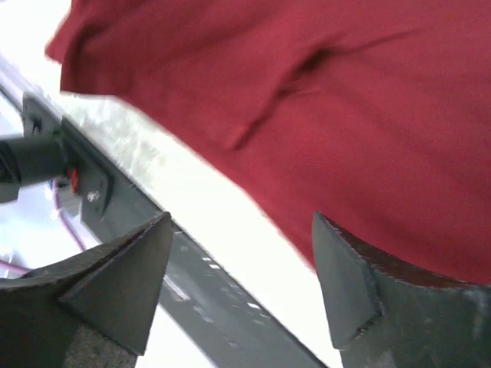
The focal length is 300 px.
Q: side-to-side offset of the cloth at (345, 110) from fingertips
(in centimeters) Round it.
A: 6 centimeters to the right
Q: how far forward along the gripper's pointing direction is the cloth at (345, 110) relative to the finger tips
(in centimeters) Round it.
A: approximately 7 centimeters
